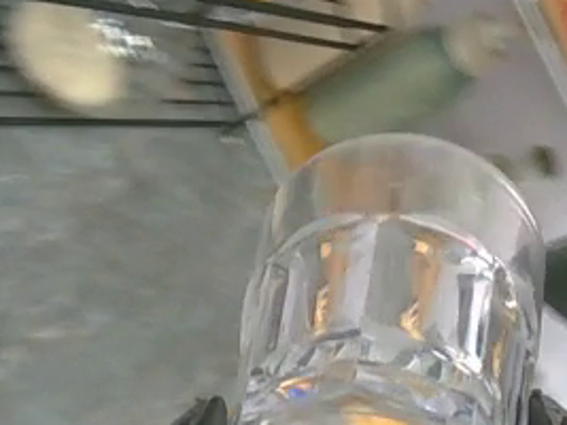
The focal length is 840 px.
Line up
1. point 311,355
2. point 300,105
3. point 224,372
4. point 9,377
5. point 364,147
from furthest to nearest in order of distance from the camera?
1. point 300,105
2. point 224,372
3. point 9,377
4. point 364,147
5. point 311,355

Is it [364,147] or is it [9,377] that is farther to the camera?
[9,377]

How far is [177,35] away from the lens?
1.606 feet

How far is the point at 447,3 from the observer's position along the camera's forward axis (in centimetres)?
63.9

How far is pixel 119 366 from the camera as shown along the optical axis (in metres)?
0.511

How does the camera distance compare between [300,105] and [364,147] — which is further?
[300,105]

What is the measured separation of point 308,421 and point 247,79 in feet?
1.908

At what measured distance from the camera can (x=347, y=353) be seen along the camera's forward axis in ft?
0.403

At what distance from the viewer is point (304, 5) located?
22.30 inches

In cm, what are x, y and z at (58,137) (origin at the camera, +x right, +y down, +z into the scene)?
(-13.8, -4.5, 54.5)

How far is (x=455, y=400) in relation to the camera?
12.1 cm

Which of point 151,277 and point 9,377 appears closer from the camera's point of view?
point 9,377

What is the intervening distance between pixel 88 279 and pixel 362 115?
0.271 meters

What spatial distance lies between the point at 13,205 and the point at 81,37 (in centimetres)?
11.8

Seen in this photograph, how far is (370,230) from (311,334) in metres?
0.023

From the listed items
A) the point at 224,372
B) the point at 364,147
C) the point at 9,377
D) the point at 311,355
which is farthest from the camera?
the point at 224,372

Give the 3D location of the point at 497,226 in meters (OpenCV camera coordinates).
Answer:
(0.041, 0.003, 0.157)

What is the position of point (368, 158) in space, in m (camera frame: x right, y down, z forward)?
(0.017, -0.010, 0.162)

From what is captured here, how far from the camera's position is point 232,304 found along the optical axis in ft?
1.956

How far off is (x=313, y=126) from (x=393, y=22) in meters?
0.114

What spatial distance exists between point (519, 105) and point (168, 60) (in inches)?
11.07

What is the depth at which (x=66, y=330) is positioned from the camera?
0.496 meters

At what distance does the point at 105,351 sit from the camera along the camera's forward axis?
20.04 inches
